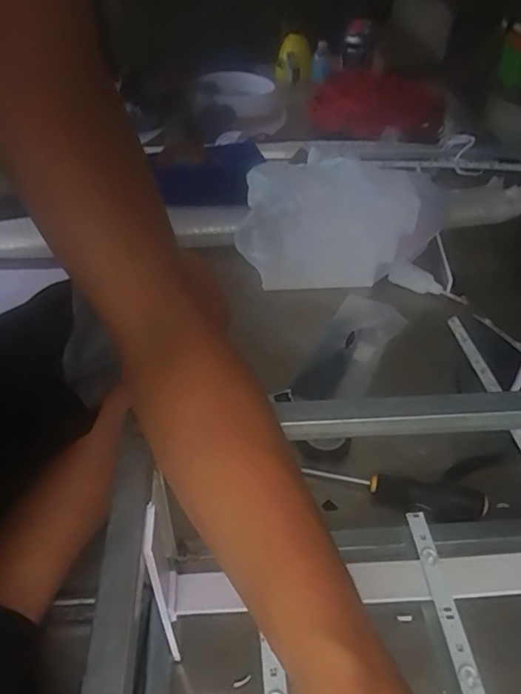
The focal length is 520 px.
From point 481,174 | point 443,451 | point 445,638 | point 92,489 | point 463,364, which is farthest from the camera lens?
point 481,174

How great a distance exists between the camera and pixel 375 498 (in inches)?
20.56

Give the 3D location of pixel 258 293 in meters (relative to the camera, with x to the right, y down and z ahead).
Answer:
(-0.003, -0.078, 0.752)

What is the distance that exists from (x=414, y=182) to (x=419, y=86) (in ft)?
1.94

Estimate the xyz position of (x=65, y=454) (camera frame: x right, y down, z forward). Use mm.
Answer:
(-171, 95, 455)

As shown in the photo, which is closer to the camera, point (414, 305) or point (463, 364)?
point (463, 364)

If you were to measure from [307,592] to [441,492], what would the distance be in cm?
31.2

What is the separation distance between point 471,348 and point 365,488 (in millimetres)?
239

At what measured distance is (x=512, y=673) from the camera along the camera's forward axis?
1.347ft

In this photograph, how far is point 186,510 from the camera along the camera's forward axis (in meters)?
0.27

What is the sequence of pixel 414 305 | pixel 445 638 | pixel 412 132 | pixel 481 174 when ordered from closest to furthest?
pixel 445 638, pixel 414 305, pixel 481 174, pixel 412 132

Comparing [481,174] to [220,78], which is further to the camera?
[220,78]

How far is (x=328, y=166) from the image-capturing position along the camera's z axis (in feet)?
2.47

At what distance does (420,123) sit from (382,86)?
0.445 feet

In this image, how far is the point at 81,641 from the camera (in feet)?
1.41

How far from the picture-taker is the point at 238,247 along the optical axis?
0.75m

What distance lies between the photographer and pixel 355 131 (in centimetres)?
109.6

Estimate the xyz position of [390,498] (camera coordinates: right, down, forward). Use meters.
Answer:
(0.129, 0.151, 0.516)

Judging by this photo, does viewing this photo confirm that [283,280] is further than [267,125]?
No

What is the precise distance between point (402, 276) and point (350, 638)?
2.008 ft

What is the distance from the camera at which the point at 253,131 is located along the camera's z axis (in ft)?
3.73

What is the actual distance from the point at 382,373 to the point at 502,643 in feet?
0.97

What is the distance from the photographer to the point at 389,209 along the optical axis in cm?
69.4
